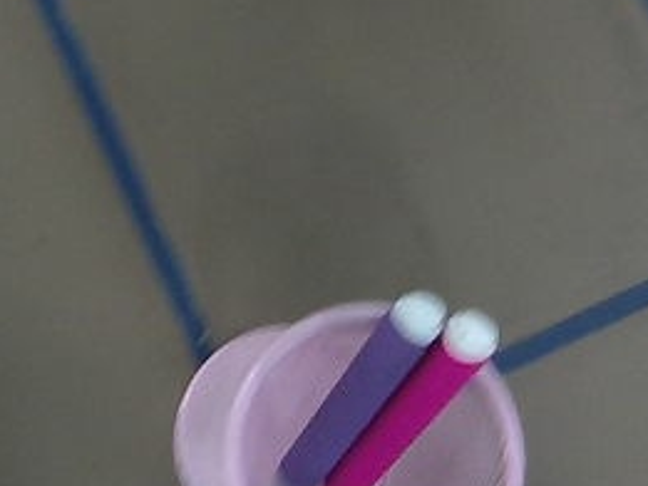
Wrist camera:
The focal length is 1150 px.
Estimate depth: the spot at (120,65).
16.9 in
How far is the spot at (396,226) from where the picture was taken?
17.9 in
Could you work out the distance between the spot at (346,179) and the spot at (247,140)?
1.7 in
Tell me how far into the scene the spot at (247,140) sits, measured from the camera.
17.3 in
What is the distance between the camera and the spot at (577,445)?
18.4 in
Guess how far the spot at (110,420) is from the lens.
16.3 in
